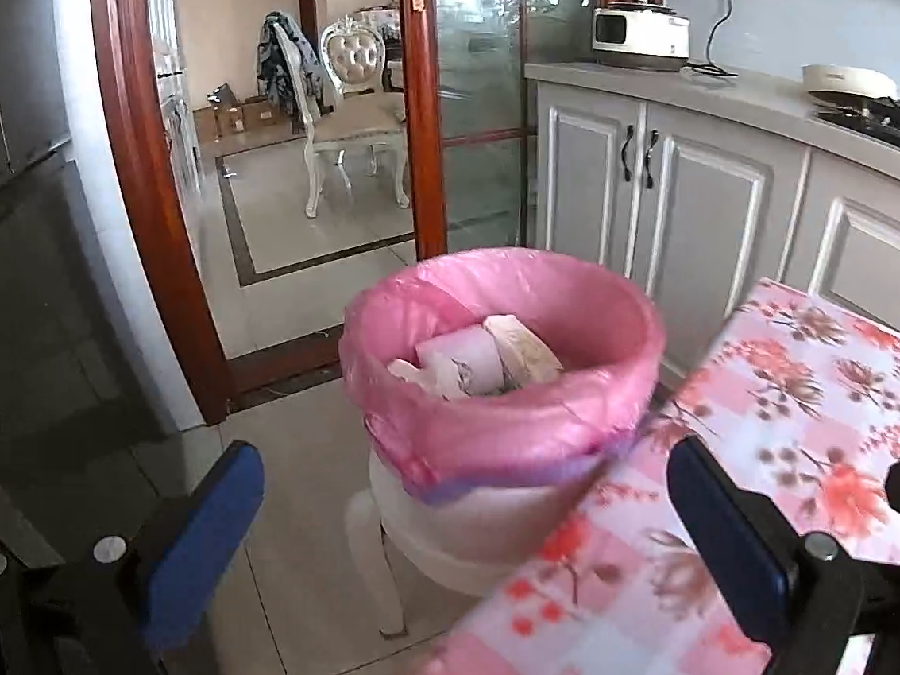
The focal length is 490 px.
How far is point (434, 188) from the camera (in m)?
1.33
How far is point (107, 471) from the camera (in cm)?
56.7
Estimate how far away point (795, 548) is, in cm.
6.3
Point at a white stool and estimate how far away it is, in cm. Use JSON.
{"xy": [469, 543], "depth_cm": 39.1}
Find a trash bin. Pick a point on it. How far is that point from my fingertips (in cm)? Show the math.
Where the fingertips would meet: pixel (465, 435), depth ≈ 13.1 cm
Trash bin: pixel (531, 436), depth ≈ 30.2 cm
Ahead = object depth - fingertip depth = 30.2 - 13.1 = 17.1 cm
Right of the fingertips ≈ 4.1 cm
Down from the fingertips ≈ 4.6 cm
Total distance = √(ahead² + right² + down²) = √(17.1² + 4.1² + 4.6²) = 18.2 cm
